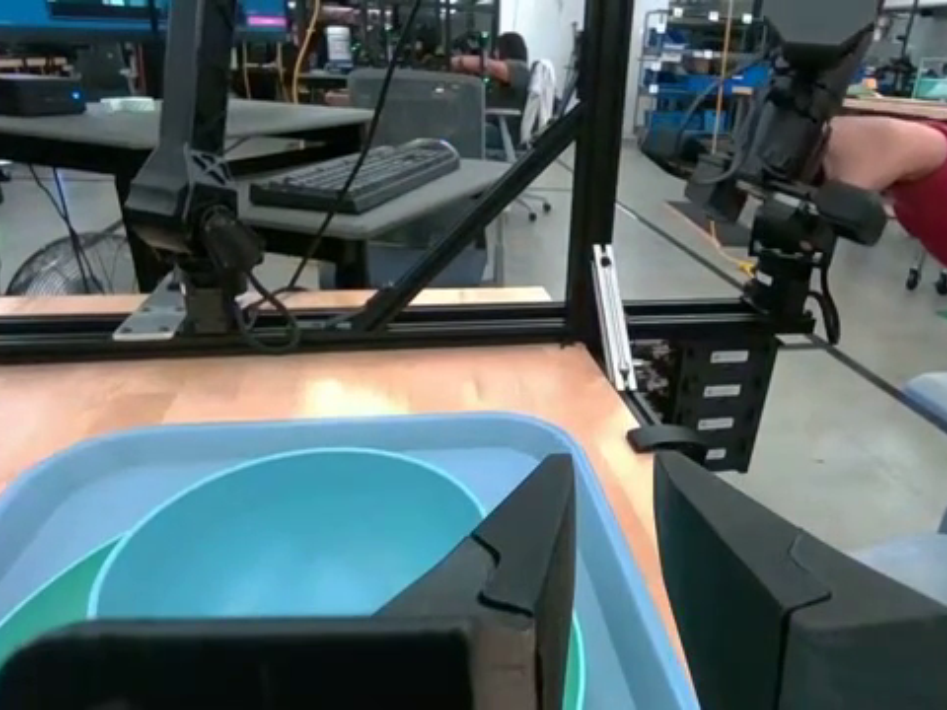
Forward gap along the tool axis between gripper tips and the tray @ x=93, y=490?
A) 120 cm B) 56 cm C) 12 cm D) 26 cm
D) 26 cm

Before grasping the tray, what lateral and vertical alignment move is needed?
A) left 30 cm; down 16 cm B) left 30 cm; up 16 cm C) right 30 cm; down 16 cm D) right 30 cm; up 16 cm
A) left 30 cm; down 16 cm

